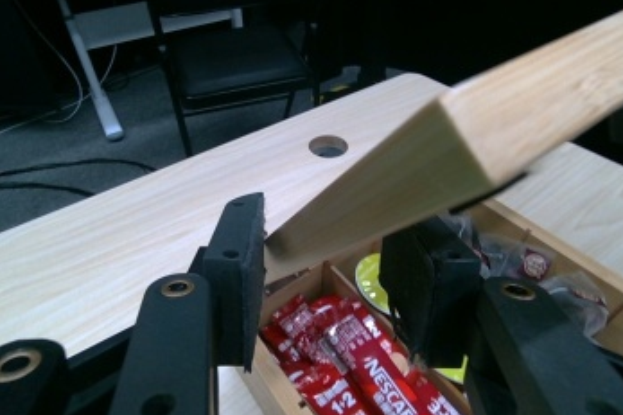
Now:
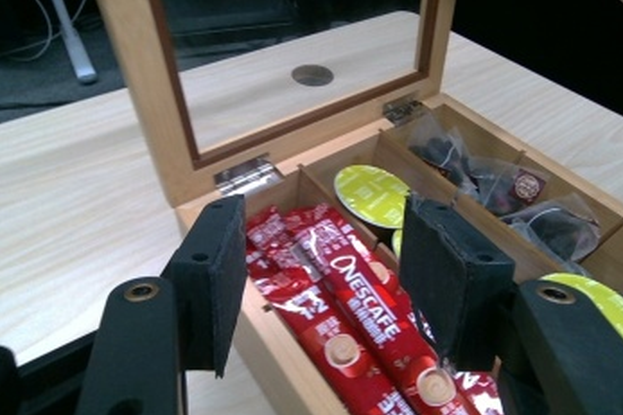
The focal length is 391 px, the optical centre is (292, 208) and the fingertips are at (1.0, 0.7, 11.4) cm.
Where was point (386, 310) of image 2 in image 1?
[407, 404]
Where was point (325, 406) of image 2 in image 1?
out of view
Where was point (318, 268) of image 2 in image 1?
[345, 363]
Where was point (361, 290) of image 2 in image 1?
[384, 384]
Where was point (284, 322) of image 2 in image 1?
out of view
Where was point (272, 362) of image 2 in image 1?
out of view
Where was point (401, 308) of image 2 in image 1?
[421, 401]
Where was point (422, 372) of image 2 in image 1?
out of view
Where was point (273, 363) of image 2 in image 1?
out of view
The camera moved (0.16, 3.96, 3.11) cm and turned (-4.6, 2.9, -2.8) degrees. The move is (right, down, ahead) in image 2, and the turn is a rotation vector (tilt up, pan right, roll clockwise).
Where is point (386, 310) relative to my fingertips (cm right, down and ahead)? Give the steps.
Same point in image 1: (407, 404)
Lens distortion: small
Without the rotation = (407, 404) rotated by (4.6, -2.9, 2.8) degrees = (374, 369)
Shift in y = 369 - 310 = 59 px
Pixels from centre = 369 - 208 = 161 px
Depth = (focal length · move down - pixels from centre · move ahead) / shift = (391 · 3.96 - 161 · 3.11) / 59 = (1548.36 - 500.71) / 59 = 1047.65 / 59 = 17.8 cm
Right of the camera = (x - centre x) · depth / focal length = (386 - 292) · 17.8 / 391 = 4.3 cm
Down from the camera = (y - centre y) · depth / focal length = (310 - 208) · 17.8 / 391 = 4.6 cm
From the fingertips = (right, down, depth) - fingertips = (4.3, 4.6, 17.8) - (1.0, 0.7, 11.4) = (3.3, 3.9, 6.4) cm
Between the fingers? no
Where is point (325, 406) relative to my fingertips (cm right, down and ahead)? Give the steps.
Same point in image 1: out of view, so can't triangulate
Depth ≈ 15.2 cm
Right of the camera = (x - centre x) · depth / focal length = (325 - 292) · 15.2 / 391 = 1.3 cm
Down from the camera = (y - centre y) · depth / focal length = (406 - 208) · 15.2 / 391 = 7.7 cm
From the fingertips = (right, down, depth) - fingertips = (1.3, 7.7, 15.2) - (1.0, 0.7, 11.4) = (0.3, 7.0, 3.8) cm
Between the fingers? no
